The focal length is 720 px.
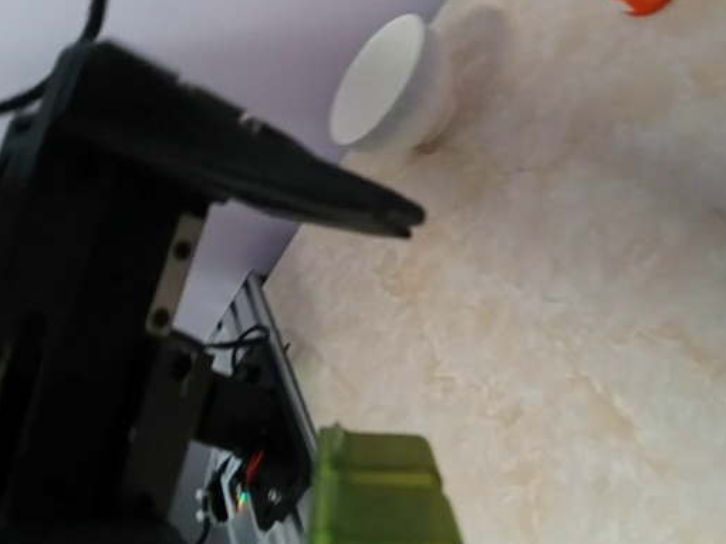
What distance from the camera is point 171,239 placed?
0.190 metres

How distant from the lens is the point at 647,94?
15.92 inches

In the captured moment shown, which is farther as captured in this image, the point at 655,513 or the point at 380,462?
the point at 655,513

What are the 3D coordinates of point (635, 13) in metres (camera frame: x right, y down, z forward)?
(0.175, -0.166, 0.432)

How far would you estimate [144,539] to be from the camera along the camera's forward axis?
0.177 meters

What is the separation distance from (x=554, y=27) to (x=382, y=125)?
14.7 centimetres

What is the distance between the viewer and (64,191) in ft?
0.505

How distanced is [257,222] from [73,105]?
63.5 centimetres

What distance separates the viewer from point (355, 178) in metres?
0.127

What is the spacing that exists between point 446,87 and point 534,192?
0.450ft

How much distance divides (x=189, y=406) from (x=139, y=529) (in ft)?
0.116

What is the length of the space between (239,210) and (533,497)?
1.623 ft

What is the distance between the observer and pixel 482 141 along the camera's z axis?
1.732ft

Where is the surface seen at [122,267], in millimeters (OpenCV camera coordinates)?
(-60, -1, 178)

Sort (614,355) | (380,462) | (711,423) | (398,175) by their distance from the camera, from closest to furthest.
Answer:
(380,462) → (711,423) → (614,355) → (398,175)

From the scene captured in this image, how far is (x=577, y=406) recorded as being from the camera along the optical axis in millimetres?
362

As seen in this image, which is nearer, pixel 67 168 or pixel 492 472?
pixel 67 168

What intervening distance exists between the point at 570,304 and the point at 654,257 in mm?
57

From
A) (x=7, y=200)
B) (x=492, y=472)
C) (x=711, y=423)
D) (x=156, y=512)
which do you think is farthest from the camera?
(x=492, y=472)

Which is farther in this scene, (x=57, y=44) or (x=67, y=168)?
(x=57, y=44)

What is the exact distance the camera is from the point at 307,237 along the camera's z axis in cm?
71.2

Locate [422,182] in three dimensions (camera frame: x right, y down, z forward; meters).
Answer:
(0.048, -0.071, 0.574)

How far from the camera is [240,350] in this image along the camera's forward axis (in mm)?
731
